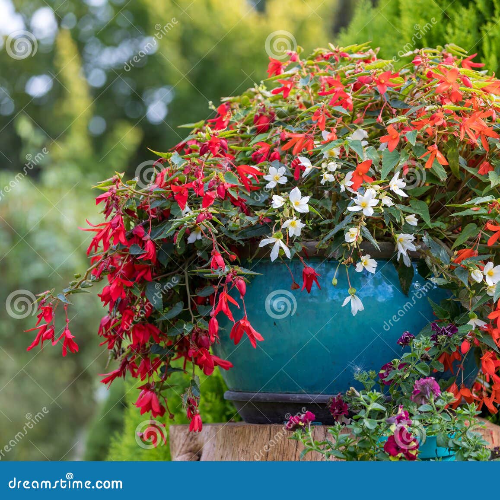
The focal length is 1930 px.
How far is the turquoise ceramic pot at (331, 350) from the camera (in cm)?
277.8
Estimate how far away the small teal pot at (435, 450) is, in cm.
268.1
